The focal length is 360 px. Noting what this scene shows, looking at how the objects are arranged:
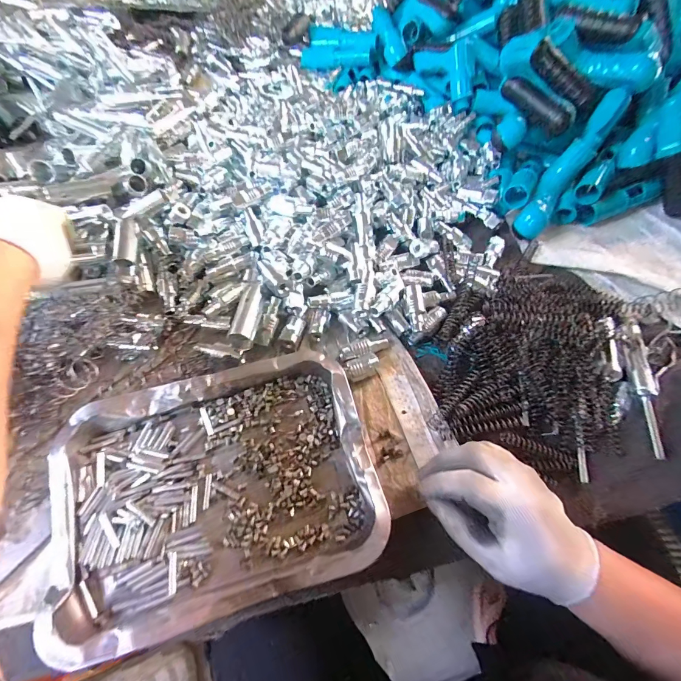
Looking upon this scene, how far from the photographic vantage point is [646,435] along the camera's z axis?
32.4 centimetres

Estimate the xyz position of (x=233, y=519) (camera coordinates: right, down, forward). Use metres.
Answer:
(-0.088, 0.148, 0.296)

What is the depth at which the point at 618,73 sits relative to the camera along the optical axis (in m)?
0.474

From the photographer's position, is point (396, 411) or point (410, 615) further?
point (410, 615)

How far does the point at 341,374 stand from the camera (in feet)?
1.088

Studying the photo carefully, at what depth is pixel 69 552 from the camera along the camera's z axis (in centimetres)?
27.5

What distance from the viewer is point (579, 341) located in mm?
355

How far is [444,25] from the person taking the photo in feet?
1.968

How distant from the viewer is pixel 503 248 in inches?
17.81

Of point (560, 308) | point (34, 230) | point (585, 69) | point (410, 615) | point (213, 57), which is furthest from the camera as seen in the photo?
point (410, 615)

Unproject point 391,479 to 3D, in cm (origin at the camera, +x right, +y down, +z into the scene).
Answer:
(4.5, 12.4, 31.8)

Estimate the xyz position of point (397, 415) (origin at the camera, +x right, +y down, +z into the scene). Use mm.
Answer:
(56, 73, 349)

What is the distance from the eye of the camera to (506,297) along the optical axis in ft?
1.256

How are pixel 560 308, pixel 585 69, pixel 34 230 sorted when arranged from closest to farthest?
pixel 34 230
pixel 560 308
pixel 585 69

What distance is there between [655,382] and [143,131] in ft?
2.210

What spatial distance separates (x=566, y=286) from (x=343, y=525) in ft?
1.209

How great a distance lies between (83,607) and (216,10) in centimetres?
98.6

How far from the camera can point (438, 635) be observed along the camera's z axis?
75.7cm

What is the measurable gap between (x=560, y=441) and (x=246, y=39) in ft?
2.783

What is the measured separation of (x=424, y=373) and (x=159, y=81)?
1.977 feet

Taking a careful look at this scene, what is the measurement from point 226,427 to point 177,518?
0.081 m

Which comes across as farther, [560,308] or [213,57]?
[213,57]

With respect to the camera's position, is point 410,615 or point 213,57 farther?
point 410,615
